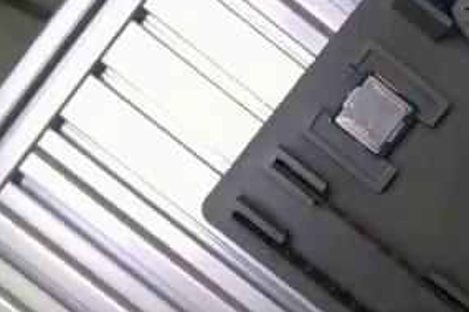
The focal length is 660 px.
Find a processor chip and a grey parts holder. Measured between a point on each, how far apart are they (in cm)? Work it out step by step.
Processor chip: pixel (374, 113), depth ≈ 35.5 cm
Grey parts holder: pixel (378, 193), depth ≈ 36.8 cm
Offset across the image ≈ 4.4 cm
Depth offset = 36.8 - 35.5 = 1.3 cm
Distance = √(offset across the image² + depth offset²) = √(4.4² + 1.3²) = 4.6 cm
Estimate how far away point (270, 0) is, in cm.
36.9
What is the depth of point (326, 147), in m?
0.356
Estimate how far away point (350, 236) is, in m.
0.369
